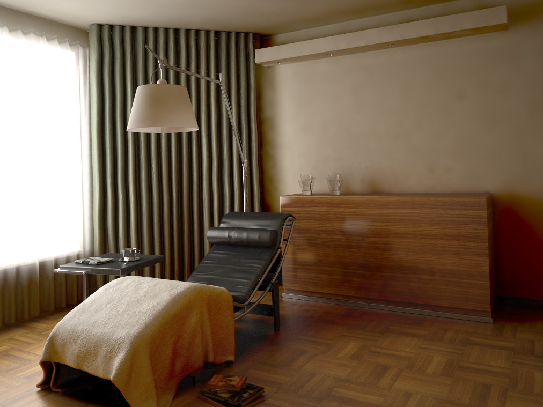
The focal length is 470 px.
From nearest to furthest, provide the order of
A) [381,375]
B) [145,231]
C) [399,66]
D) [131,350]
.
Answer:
[131,350] → [381,375] → [399,66] → [145,231]

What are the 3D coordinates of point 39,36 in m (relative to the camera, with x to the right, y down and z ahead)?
(-1.89, -1.35, 3.74)

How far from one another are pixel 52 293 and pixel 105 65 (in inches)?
78.0

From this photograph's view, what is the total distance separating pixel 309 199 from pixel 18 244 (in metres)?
2.34

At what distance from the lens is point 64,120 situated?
401cm

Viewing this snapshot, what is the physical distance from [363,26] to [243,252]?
229 centimetres

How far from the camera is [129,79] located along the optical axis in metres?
4.17

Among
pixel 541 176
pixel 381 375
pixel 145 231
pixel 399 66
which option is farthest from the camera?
pixel 145 231

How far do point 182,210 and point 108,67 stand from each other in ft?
4.76

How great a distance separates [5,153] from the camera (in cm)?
357

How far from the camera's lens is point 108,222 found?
4252 millimetres

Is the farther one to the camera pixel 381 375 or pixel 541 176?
pixel 541 176

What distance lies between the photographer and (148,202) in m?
4.30

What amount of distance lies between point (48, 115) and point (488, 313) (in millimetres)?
3720

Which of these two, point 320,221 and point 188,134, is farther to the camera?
point 188,134

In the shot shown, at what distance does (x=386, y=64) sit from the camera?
13.4 ft

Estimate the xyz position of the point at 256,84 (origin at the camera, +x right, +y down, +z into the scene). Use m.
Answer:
(-0.16, -1.20, 4.73)

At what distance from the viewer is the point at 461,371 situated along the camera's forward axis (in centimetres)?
269

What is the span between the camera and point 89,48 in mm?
4277

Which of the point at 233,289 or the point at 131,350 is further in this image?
the point at 233,289

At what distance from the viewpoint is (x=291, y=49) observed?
14.0 ft

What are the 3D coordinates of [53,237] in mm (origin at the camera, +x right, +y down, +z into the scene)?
(-1805, 278, 3971)

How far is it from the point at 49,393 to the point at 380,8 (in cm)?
362
